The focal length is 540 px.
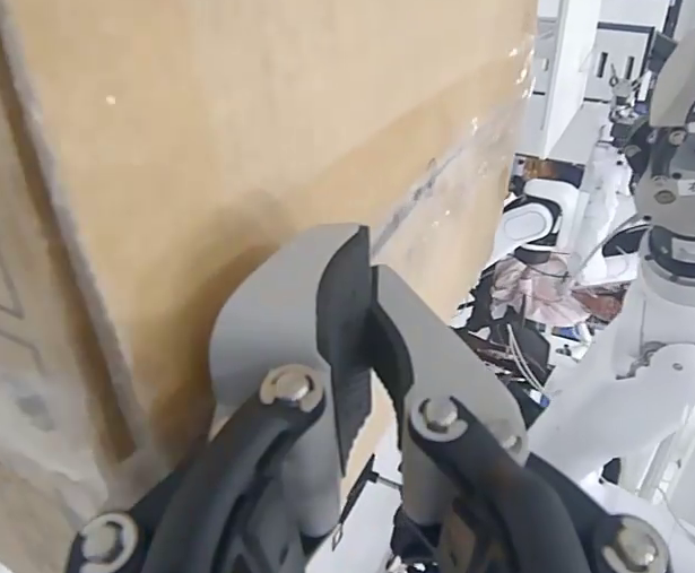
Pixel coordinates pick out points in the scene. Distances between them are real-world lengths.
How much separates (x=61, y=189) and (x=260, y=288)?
4.1 centimetres

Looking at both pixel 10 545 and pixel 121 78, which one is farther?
pixel 10 545

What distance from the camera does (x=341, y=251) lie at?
0.114m

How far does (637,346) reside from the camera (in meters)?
0.417

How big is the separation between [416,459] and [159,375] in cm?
4.8

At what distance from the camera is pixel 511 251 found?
2.073 m

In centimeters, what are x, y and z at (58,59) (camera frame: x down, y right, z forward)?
(-2.9, -3.6, 6.7)

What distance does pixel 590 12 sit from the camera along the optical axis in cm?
170.1

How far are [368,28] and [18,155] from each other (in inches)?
3.69

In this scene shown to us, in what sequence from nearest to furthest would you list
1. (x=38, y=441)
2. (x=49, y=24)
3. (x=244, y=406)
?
(x=49, y=24) → (x=244, y=406) → (x=38, y=441)

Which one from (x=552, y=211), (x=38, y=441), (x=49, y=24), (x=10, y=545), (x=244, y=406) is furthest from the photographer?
(x=552, y=211)

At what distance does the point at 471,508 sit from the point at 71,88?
0.080 meters

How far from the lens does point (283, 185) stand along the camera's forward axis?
118 millimetres

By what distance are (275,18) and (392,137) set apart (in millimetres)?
70

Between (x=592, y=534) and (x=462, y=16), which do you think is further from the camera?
(x=462, y=16)

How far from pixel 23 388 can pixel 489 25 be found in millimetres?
220

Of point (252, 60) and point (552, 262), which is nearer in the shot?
point (252, 60)

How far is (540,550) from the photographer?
0.216 ft

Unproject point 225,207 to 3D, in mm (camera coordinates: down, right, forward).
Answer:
(-15, -23, 102)

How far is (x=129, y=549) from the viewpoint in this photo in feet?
0.236

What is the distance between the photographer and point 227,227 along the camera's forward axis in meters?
0.105

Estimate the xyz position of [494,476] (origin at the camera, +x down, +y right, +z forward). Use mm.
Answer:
(27, 21, 78)

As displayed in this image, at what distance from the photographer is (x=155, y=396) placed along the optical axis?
0.098 meters
